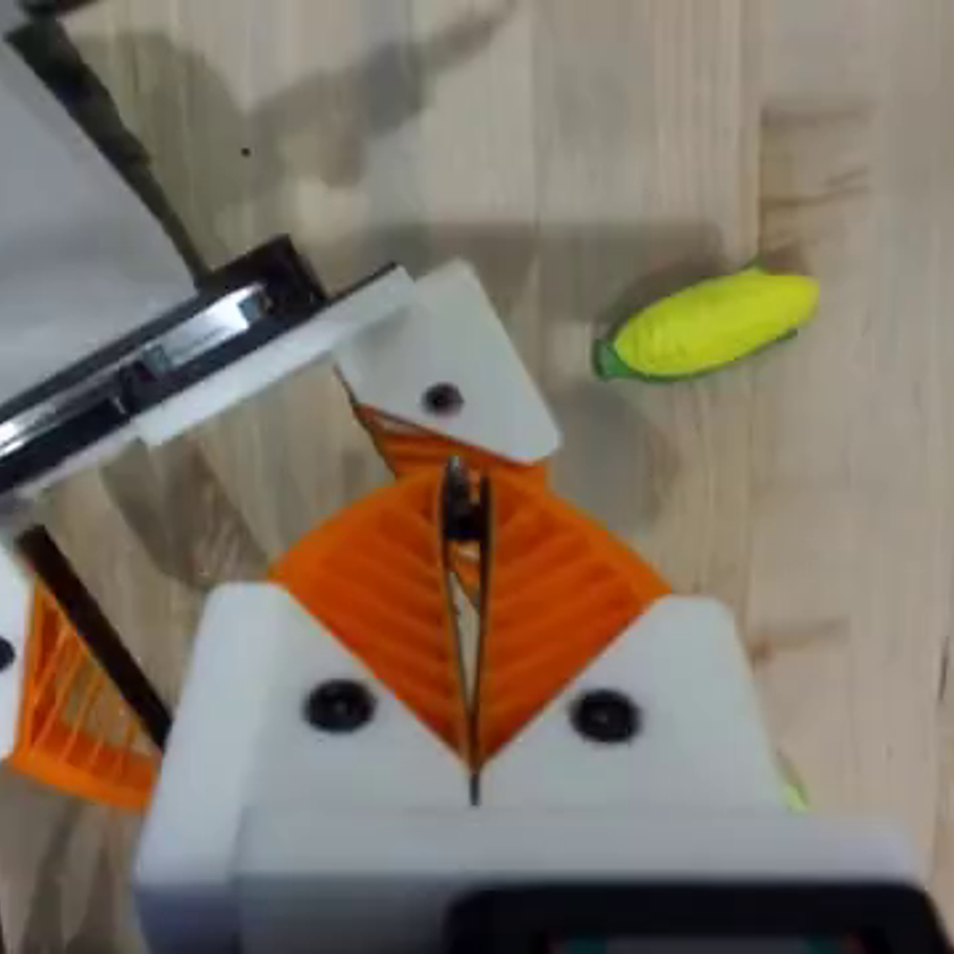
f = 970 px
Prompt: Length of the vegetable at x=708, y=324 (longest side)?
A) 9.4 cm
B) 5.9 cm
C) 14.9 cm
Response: A) 9.4 cm

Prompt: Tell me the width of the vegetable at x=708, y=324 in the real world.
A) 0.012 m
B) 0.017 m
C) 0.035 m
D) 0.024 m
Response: C) 0.035 m

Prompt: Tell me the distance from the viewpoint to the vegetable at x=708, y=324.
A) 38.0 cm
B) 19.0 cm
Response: A) 38.0 cm

